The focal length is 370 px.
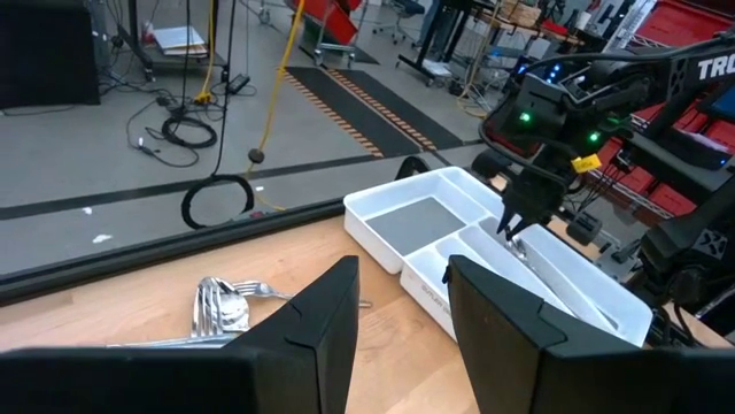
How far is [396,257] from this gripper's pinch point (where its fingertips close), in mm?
366

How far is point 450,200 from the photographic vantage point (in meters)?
0.673

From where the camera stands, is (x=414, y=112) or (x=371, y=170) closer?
(x=371, y=170)

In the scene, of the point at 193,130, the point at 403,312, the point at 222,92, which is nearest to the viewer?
the point at 403,312

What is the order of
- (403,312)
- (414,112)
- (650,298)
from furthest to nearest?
1. (414,112)
2. (650,298)
3. (403,312)

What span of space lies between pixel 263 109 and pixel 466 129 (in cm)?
193.6

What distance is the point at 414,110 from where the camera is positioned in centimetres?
352.2

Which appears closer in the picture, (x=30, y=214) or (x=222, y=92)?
(x=30, y=214)

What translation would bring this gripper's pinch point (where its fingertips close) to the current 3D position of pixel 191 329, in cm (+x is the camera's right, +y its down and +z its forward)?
(-18.3, 9.5, 24.7)

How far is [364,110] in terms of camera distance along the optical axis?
10.359ft

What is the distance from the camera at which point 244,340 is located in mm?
61

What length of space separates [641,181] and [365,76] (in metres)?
2.644

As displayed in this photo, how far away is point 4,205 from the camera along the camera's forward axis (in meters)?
1.390

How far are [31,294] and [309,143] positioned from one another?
7.195ft

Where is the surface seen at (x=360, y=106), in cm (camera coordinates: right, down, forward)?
(-8.8, -89.4, 319.8)

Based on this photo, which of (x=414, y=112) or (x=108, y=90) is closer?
(x=108, y=90)

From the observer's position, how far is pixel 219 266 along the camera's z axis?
424mm

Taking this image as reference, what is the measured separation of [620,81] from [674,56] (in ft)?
0.183

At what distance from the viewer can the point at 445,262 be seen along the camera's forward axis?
502 millimetres

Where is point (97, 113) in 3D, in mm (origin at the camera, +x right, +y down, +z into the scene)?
(-1487, -529, 2003)

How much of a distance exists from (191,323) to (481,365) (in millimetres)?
351

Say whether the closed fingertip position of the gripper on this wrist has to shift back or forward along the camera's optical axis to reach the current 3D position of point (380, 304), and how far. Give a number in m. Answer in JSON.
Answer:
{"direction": "forward", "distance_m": 0.349}

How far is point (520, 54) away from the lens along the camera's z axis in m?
4.770

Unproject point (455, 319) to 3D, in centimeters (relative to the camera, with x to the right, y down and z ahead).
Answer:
(2.2, 2.8, 9.8)

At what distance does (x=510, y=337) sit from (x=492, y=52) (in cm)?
504.4

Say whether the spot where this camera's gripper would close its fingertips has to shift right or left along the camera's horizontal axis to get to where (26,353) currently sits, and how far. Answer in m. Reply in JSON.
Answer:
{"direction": "left", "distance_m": 0.043}

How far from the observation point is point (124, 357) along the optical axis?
35 millimetres
